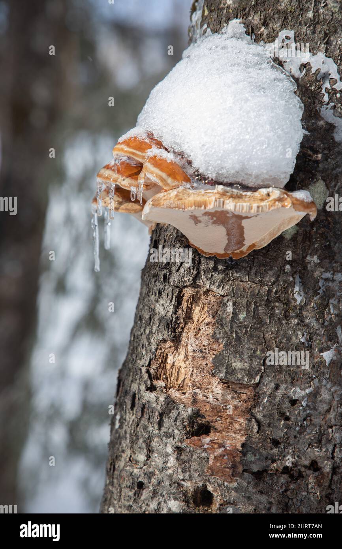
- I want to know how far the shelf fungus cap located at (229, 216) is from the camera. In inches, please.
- Approximately 17.4 inches
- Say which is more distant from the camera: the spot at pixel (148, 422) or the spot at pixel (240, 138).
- The spot at pixel (148, 422)
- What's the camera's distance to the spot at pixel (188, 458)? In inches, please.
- Approximately 20.2 inches
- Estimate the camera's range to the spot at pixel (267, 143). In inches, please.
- Approximately 18.0 inches
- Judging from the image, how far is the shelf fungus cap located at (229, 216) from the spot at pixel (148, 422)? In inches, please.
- Approximately 9.5 inches
